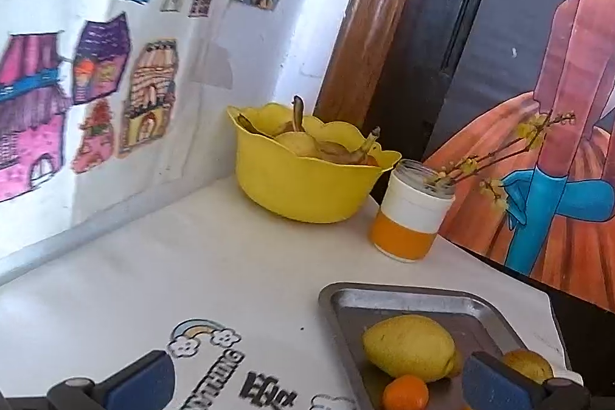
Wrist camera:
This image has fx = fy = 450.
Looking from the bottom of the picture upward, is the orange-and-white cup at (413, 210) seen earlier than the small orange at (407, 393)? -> no
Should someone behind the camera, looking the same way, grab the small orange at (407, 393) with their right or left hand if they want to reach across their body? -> left
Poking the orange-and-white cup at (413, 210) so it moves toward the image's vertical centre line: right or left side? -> right
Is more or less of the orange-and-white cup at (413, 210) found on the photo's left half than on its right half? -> less
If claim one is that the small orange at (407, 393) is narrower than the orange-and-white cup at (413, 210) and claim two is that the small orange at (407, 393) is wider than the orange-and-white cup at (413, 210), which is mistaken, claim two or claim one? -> claim two
